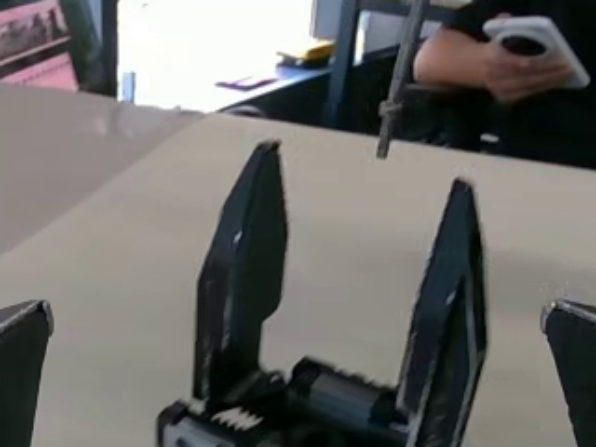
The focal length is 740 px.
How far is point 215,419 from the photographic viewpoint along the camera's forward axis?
198 mm

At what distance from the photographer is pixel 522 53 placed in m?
0.94

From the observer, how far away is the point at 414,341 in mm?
166

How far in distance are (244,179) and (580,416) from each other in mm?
102

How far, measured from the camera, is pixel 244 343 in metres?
0.20

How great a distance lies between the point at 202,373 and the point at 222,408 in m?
0.01

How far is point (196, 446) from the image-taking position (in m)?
0.19

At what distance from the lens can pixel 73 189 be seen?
1.633ft

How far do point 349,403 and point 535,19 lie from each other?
30.95 inches

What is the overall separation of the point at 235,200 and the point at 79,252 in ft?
0.87

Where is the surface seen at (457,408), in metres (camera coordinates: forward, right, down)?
(0.172, 0.037, 0.043)

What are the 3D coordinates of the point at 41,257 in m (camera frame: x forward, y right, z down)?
(0.404, -0.144, 0.019)

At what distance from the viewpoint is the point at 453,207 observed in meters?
0.17

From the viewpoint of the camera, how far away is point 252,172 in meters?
0.18

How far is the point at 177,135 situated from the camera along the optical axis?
63.6 cm

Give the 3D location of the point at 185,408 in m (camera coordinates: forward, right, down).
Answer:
(0.201, -0.031, 0.052)
